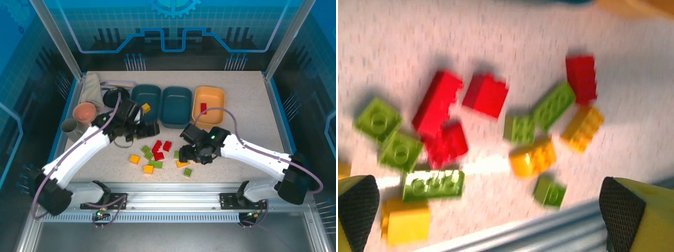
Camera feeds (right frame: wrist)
Suppose you drive the end effector forward by 400 millimetres. Would you still come up short of the legos seen at (485, 94)?
No.
What left-right shift would put the TCP in line with the legos seen at (485, 94)?
From here, 4 millimetres left.
